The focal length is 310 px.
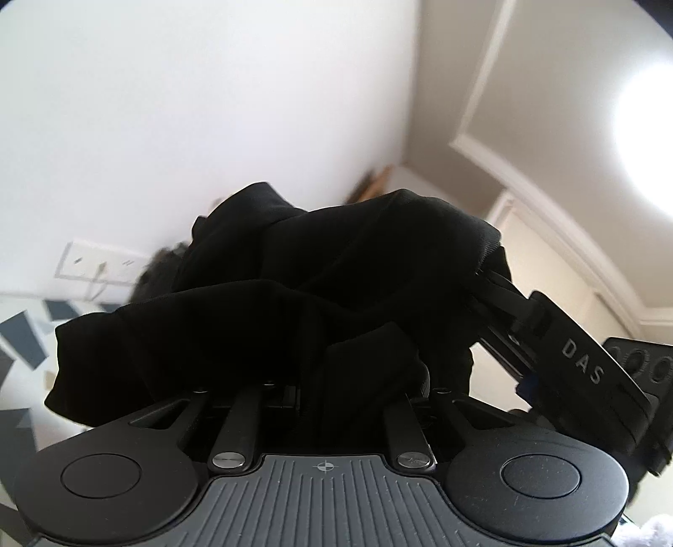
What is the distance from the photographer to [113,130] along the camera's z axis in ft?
1.45

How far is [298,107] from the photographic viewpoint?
0.89 meters

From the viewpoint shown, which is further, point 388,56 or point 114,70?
point 388,56

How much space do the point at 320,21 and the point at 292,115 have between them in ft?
1.09

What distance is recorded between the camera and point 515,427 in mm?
65

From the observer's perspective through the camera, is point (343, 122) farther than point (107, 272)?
Yes

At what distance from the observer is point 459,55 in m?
1.12

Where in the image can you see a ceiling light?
[648, 139]

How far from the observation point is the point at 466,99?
139.9 cm

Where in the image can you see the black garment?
(294, 286)

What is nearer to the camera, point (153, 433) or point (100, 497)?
point (100, 497)

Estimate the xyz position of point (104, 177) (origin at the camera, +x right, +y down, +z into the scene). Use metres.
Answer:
(-0.438, -0.232, 0.494)

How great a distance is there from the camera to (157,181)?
0.64m

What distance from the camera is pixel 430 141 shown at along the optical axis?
1905 millimetres

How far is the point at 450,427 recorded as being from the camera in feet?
0.23

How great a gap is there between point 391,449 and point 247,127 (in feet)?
2.93

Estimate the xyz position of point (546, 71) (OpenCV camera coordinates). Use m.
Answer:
(1.091, -1.069, 0.932)

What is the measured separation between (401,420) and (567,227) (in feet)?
7.93

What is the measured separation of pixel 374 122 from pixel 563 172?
125.4 centimetres
